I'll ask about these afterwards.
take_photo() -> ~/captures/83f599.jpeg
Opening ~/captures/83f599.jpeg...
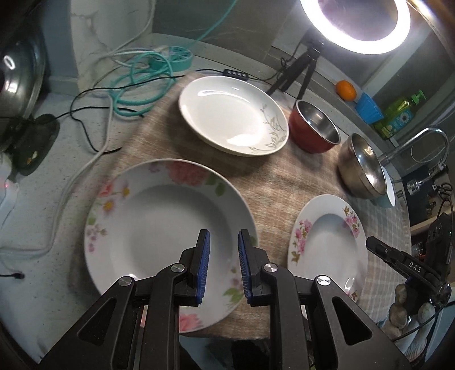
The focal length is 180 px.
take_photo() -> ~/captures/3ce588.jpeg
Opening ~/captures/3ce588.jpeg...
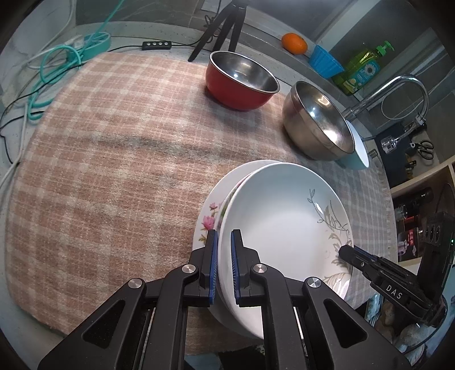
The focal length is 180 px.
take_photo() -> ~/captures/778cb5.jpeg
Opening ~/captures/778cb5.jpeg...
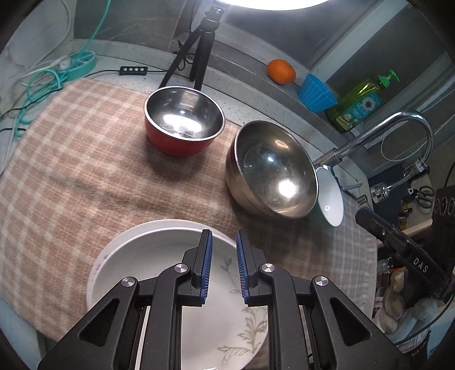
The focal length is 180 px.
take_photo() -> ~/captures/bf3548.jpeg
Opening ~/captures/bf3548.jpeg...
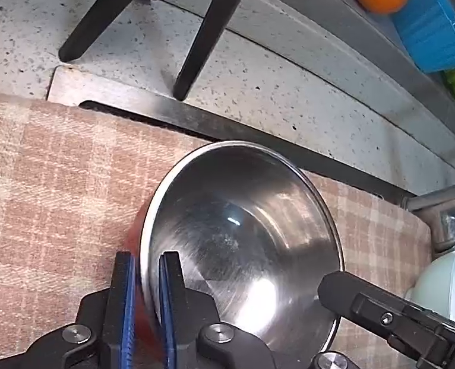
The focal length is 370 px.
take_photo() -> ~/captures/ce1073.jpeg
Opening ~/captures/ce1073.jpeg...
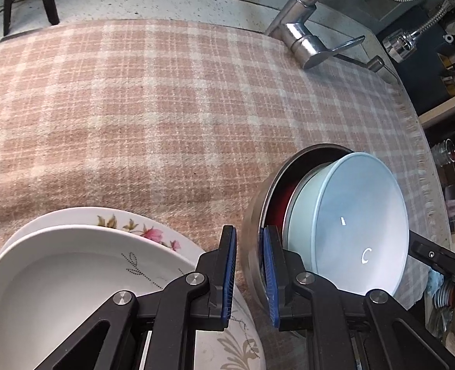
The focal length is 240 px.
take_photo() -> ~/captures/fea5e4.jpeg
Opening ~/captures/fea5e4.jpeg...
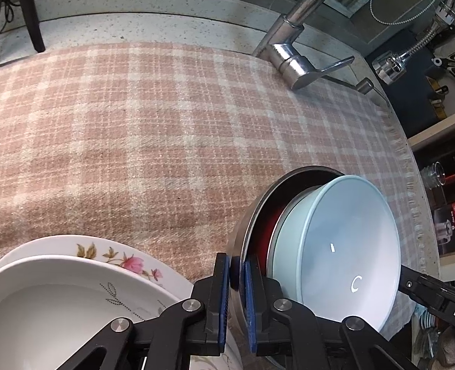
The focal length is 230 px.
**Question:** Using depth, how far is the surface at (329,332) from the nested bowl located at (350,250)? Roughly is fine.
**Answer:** 94 mm

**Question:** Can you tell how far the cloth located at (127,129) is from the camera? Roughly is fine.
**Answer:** 179 mm

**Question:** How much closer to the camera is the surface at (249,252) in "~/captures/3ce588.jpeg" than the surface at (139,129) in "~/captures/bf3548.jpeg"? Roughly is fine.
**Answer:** 104 mm

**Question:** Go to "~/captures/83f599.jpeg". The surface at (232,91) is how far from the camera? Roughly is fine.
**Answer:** 288 mm

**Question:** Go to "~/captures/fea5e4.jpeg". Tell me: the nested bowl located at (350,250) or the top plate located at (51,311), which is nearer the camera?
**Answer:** the top plate

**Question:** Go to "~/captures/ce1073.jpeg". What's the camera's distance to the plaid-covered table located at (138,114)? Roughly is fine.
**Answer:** 186 mm

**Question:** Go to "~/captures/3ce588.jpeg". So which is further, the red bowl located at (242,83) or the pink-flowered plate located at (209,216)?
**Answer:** the red bowl

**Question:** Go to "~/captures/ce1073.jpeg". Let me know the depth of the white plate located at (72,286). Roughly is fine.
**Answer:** 116 mm

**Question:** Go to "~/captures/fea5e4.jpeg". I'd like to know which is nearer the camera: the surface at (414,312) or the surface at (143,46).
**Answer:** the surface at (143,46)

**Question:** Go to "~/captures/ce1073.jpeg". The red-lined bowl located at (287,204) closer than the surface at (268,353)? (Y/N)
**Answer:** Y

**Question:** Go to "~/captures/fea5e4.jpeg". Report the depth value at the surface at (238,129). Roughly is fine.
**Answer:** 224 mm

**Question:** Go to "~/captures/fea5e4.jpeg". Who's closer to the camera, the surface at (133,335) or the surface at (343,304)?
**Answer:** the surface at (133,335)

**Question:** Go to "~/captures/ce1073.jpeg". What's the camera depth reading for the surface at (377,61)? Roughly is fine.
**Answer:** 366 mm

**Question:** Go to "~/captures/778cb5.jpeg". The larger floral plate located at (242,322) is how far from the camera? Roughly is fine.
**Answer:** 155 mm

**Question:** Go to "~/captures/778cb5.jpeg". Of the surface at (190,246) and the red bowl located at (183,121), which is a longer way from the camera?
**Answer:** the red bowl located at (183,121)

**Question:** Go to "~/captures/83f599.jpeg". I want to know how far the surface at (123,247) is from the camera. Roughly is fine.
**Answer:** 156 mm

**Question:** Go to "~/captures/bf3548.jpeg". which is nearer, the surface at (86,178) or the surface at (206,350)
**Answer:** the surface at (206,350)

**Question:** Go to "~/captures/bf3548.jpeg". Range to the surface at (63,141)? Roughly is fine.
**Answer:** 167 mm

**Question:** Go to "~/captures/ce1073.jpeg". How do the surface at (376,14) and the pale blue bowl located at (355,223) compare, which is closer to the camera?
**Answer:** the pale blue bowl located at (355,223)

